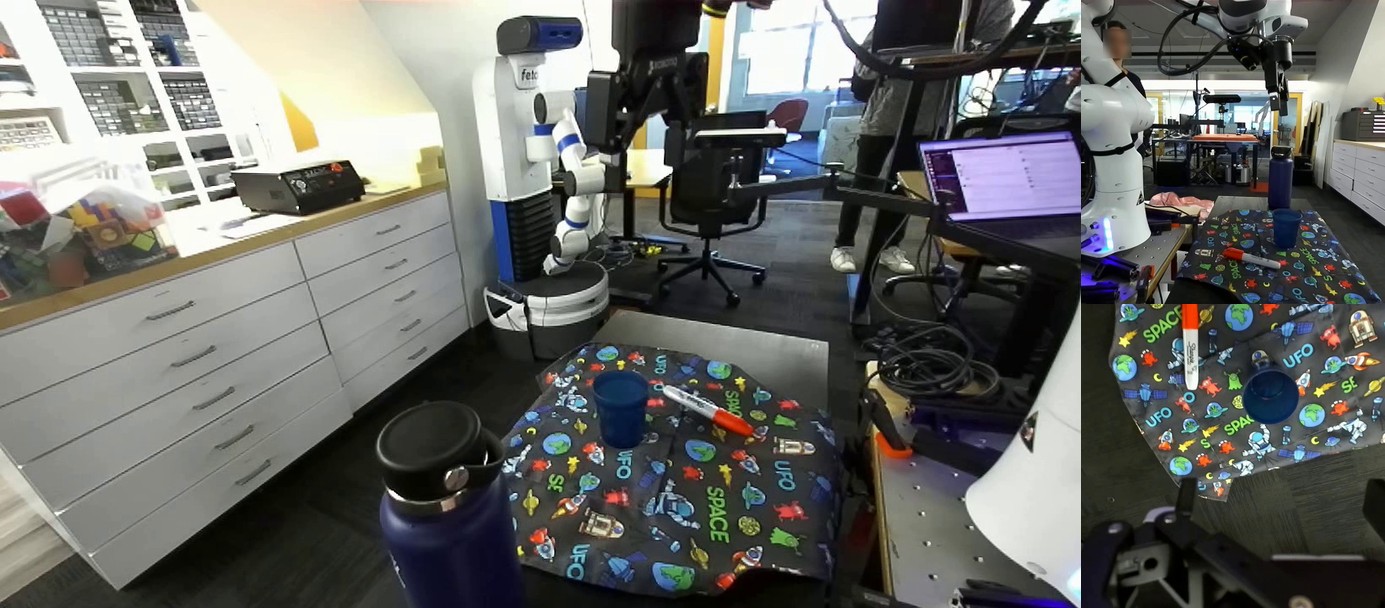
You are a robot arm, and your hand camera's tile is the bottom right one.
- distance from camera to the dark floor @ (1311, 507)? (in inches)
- Depth: 60.0 inches.
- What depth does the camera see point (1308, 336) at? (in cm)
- I'd say 44.4 centimetres.
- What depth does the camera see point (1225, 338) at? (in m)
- Estimated at 0.454 metres.
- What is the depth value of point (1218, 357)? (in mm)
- Depth: 465 millimetres.
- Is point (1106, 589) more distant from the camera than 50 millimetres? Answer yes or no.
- Yes
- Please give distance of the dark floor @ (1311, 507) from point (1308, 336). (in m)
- Approximately 1.191 metres.
